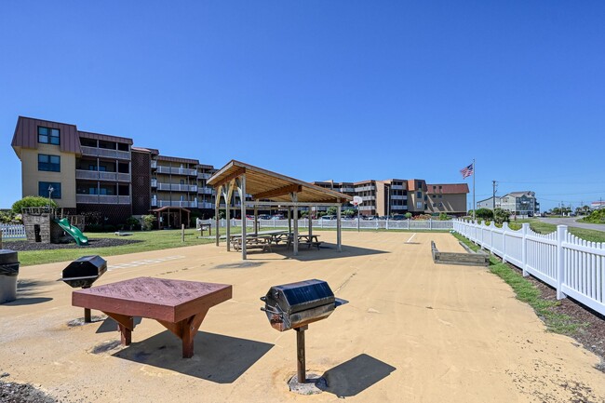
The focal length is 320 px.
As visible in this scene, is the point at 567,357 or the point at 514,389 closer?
the point at 514,389

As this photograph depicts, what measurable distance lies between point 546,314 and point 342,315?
132 inches

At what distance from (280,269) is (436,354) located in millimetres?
6714

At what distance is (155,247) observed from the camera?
1703cm

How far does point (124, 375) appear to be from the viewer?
335 cm

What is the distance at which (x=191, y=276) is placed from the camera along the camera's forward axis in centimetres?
888

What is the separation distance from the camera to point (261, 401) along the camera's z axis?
9.33 ft

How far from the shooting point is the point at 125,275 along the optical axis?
9.21m

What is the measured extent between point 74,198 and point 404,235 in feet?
110

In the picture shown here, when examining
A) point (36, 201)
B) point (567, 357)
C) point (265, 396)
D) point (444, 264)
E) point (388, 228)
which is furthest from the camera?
point (388, 228)

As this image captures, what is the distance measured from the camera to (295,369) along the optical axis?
3.44 metres

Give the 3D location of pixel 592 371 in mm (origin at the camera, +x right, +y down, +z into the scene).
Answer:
(2980, 1750, 3328)

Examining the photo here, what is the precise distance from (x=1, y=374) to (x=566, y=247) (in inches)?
321

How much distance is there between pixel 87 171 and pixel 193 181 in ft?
61.7

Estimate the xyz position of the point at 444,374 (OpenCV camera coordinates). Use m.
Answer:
(1.45, 1.77, 3.30)

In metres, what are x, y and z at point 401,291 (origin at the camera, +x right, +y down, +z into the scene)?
(2.14, 1.95, 6.98)

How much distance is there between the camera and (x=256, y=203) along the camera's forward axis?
534 inches

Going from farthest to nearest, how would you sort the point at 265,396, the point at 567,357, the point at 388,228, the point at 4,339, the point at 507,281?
the point at 388,228
the point at 507,281
the point at 4,339
the point at 567,357
the point at 265,396

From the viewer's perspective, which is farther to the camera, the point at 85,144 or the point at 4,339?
the point at 85,144

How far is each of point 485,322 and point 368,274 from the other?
4.27 meters

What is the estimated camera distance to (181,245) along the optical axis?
18047 mm

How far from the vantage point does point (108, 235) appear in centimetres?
2747
